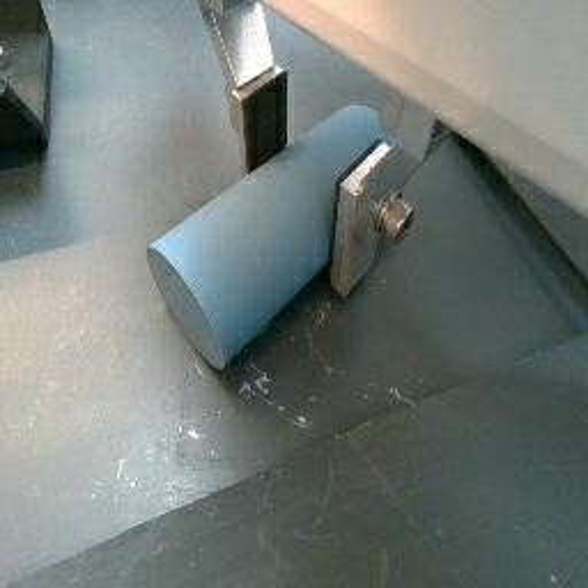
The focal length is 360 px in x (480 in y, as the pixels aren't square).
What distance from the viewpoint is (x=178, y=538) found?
82 millimetres

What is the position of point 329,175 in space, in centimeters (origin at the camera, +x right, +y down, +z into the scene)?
(1.6, -3.3, 13.3)

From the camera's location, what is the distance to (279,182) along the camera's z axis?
12.7cm

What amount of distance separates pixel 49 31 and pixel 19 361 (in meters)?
0.17

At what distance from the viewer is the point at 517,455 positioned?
0.270 ft

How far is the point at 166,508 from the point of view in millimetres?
101

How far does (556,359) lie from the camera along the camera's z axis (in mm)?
115

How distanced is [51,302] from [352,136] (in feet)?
0.41

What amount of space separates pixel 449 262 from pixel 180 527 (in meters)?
0.13

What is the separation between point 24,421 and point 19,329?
0.090 feet

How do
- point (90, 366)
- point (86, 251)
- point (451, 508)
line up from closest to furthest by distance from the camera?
point (451, 508) < point (90, 366) < point (86, 251)

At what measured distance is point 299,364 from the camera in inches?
4.96

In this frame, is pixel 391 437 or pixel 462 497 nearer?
pixel 462 497

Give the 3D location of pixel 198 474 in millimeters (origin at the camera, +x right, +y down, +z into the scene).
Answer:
(-26, 40, 107)

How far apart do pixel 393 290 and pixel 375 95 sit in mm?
110

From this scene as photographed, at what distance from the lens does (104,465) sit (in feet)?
0.35

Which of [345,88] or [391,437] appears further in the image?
[345,88]

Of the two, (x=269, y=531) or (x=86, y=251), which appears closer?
(x=269, y=531)

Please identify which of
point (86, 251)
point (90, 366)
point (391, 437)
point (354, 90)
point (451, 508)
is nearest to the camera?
point (451, 508)

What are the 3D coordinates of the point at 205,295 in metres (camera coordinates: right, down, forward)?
(-0.024, 0.000, 0.107)

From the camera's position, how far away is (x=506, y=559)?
0.06m

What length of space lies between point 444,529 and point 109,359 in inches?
4.19

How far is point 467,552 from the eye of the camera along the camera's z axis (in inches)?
2.55
